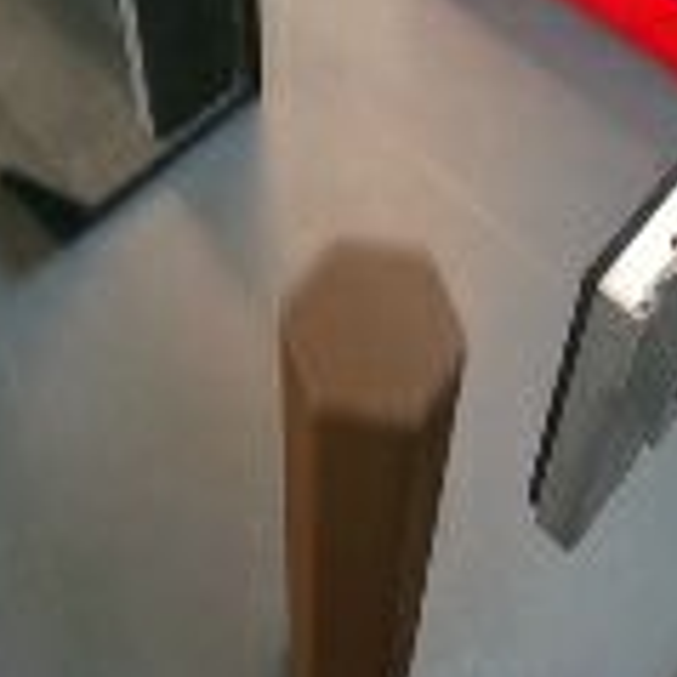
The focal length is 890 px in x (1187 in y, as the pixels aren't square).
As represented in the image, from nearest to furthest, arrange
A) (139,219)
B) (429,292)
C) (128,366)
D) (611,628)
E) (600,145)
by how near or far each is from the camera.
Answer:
(429,292), (611,628), (128,366), (139,219), (600,145)

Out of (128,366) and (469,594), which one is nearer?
(469,594)

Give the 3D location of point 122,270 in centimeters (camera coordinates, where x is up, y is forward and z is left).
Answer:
(1.6, 29.1, 7.1)

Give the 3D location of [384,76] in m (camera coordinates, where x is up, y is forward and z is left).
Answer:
(0.073, 0.341, -0.017)

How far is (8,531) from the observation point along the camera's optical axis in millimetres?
243

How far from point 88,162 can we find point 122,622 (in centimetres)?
12.9

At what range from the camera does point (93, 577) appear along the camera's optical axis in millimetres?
237

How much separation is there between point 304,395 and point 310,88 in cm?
20.7

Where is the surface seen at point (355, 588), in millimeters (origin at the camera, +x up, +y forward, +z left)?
(-38, 175, -3)

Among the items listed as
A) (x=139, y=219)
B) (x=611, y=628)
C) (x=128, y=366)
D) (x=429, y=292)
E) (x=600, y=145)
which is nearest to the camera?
(x=429, y=292)

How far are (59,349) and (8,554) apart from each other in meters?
0.055

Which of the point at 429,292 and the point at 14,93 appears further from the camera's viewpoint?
the point at 14,93

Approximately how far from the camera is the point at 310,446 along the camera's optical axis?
0.150m

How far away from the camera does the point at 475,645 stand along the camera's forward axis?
231 millimetres

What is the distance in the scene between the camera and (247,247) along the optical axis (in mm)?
297

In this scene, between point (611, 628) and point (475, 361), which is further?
point (475, 361)

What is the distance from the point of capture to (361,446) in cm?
14.7

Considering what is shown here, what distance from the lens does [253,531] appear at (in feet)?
0.806

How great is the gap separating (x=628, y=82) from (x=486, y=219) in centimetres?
8.2

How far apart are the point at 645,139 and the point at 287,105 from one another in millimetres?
131

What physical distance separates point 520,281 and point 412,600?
12.5 cm

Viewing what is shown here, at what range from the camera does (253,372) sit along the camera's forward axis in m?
0.272

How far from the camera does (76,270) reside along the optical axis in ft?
0.953
